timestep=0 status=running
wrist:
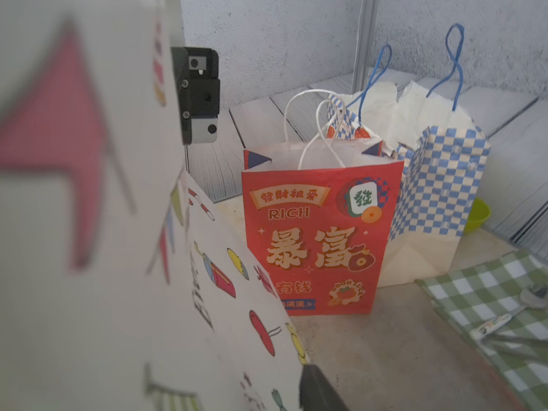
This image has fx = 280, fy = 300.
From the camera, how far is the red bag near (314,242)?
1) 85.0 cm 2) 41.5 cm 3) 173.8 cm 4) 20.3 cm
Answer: 2)
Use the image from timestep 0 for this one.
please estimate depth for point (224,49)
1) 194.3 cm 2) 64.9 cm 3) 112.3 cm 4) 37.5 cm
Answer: 2)
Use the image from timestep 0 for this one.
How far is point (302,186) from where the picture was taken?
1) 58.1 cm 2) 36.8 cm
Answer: 2)
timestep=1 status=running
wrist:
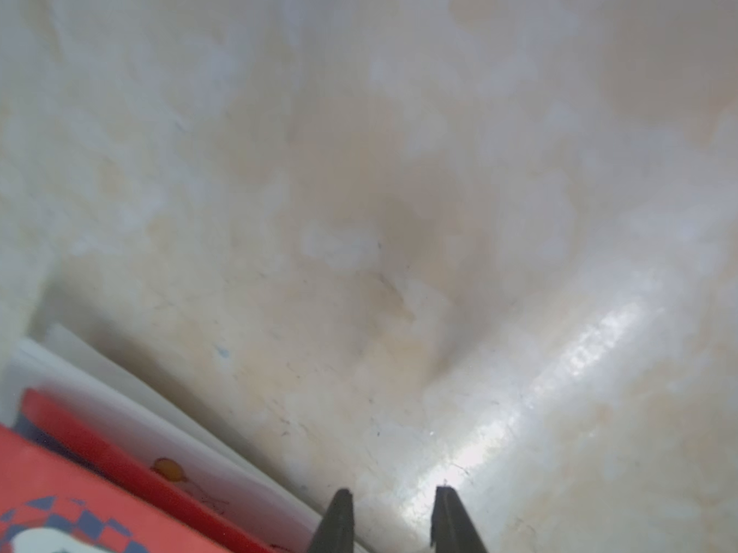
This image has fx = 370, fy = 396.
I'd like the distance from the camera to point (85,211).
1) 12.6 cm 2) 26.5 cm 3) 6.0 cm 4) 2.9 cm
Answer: 1)
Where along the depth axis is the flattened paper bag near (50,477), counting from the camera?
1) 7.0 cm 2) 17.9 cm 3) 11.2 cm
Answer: 3)
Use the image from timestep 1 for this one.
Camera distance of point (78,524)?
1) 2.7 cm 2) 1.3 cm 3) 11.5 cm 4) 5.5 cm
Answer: 3)
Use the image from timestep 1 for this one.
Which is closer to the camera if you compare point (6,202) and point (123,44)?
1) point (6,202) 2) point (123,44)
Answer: 2)
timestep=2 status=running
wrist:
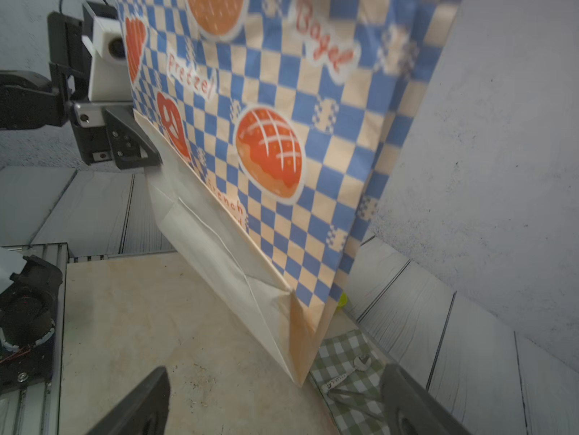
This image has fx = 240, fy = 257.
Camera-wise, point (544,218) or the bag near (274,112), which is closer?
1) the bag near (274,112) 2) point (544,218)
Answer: 1)
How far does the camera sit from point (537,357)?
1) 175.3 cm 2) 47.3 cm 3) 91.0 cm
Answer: 2)
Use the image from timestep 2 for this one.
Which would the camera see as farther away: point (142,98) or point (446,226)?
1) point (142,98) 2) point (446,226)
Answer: 2)
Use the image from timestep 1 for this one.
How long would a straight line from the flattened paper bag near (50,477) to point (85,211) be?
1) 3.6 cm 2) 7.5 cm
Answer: 2)
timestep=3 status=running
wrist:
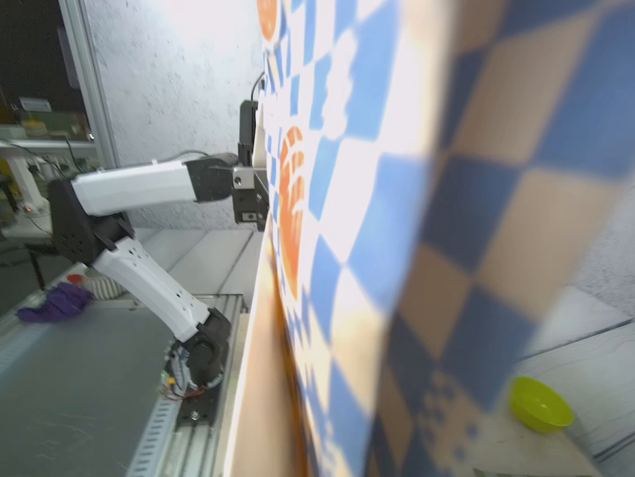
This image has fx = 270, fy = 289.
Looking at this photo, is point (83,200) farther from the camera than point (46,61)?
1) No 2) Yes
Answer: 1)
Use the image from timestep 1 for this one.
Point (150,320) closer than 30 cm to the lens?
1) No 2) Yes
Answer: 2)
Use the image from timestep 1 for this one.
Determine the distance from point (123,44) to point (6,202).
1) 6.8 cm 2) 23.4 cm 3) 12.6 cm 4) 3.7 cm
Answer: 1)
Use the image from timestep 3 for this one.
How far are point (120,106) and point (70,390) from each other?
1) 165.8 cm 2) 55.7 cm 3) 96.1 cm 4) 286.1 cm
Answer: 2)
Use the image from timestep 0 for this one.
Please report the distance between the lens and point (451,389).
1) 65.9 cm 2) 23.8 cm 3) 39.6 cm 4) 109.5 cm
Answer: 3)
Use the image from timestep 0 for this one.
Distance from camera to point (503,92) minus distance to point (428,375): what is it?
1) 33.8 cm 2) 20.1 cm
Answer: 2)
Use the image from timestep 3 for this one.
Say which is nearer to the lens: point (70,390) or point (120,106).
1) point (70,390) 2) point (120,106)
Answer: 1)
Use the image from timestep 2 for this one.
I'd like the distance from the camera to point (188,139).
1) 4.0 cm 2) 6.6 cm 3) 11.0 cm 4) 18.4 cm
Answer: 4)
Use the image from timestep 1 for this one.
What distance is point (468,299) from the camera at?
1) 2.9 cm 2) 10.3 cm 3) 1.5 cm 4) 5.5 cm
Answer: 2)
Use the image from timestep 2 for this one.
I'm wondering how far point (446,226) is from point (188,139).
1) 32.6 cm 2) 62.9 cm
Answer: 2)
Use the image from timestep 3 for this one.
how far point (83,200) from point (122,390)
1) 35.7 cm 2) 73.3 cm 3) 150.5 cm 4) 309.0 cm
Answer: 1)
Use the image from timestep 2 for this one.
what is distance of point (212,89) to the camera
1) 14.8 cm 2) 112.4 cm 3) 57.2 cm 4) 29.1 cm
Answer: 1)
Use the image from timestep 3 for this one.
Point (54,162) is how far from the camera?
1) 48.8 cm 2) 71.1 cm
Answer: 2)
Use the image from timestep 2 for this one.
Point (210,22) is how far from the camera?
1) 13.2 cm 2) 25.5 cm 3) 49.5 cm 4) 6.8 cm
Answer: 1)
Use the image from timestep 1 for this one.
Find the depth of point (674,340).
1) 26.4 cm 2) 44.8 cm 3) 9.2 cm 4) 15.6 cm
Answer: 3)
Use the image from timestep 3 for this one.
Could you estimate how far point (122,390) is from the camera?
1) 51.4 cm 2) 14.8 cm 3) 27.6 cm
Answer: 1)
